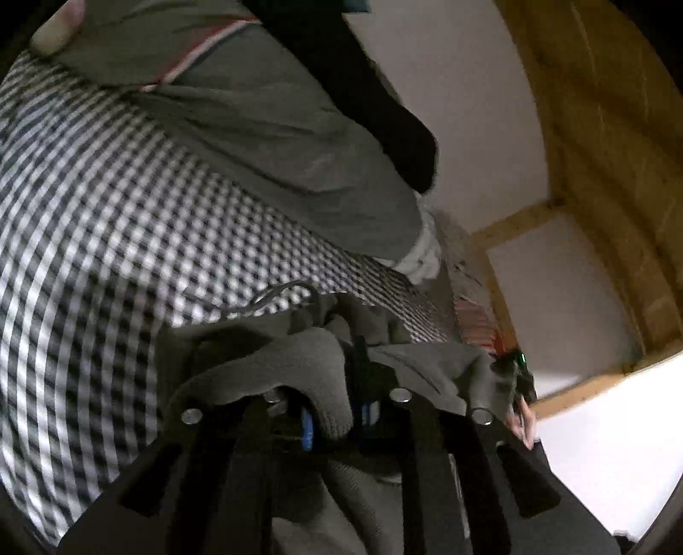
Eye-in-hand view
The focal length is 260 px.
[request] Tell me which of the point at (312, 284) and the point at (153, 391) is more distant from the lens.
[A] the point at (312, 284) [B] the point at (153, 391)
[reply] A
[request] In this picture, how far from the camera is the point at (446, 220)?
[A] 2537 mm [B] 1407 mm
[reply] B
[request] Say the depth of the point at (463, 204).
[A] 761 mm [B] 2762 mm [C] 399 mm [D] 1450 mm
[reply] D
